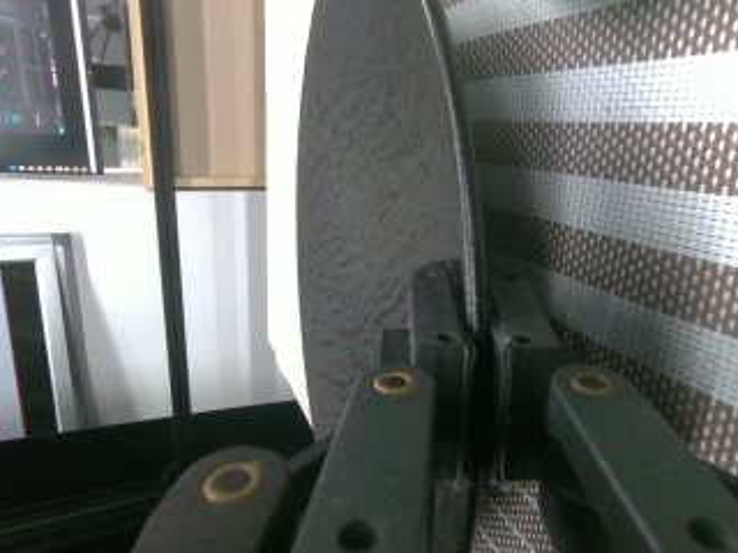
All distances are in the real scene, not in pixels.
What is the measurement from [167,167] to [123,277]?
39.1 cm

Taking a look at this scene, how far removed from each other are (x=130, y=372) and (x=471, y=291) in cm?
148.5

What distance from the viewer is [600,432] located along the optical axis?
0.060m

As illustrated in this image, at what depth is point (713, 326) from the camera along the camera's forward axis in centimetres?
8.1

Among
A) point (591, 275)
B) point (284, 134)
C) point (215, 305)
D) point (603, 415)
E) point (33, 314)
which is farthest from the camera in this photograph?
point (215, 305)

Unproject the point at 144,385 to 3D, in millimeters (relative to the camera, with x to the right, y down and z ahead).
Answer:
(-609, 299, 1416)

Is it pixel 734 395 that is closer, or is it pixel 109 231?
pixel 734 395

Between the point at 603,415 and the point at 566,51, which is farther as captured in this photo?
the point at 566,51

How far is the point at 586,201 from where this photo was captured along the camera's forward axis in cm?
10.5

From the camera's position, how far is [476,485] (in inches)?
3.26

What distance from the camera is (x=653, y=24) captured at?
87 mm

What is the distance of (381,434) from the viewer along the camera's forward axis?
0.063 meters

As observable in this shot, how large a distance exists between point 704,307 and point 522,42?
7.7cm

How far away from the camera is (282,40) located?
34.2cm

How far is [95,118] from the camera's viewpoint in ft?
5.338

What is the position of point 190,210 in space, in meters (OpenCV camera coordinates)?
(-0.477, -0.177, 1.390)

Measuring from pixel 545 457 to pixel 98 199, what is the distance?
4.629ft

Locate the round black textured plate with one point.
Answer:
(377, 197)
